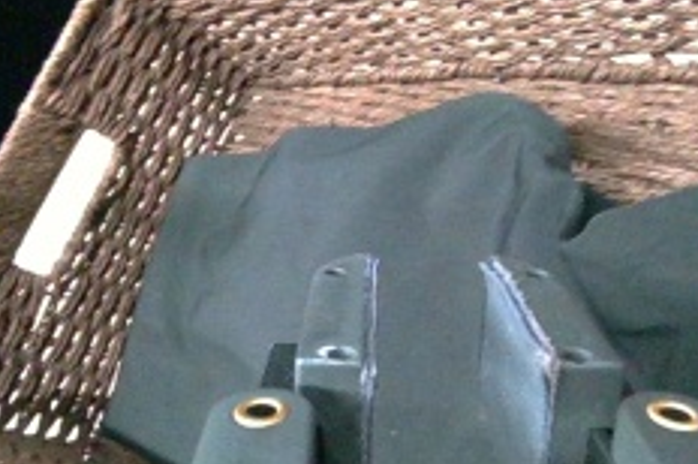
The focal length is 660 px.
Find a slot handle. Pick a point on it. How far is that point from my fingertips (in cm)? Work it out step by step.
Where the fingertips would meet: pixel (414, 297), depth ~ 11.2 cm
Slot handle: pixel (61, 203), depth ~ 35.4 cm
Forward = object depth - fingertip depth = 35.4 - 11.2 = 24.2 cm
Right of the fingertips ~ -17.2 cm
Down from the fingertips ~ -3.7 cm
Straight-line distance = sqrt(forward**2 + right**2 + down**2) = sqrt(24.2**2 + (-17.2)**2 + (-3.7)**2) = 29.9 cm
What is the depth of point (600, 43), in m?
0.267
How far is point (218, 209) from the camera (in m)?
0.307
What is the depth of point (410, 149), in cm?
23.6
